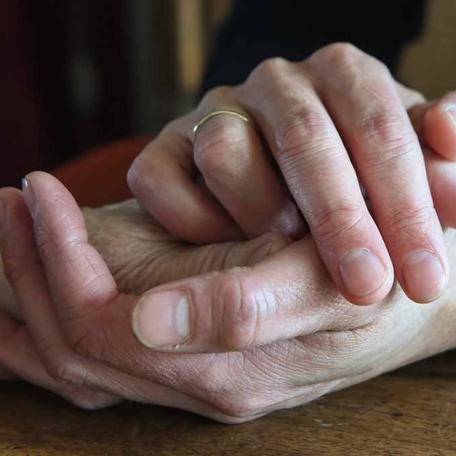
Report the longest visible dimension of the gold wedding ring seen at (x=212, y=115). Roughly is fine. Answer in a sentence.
It's 2 cm long.
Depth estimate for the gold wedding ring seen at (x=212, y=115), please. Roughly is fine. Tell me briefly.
Somewhere near 34 cm.
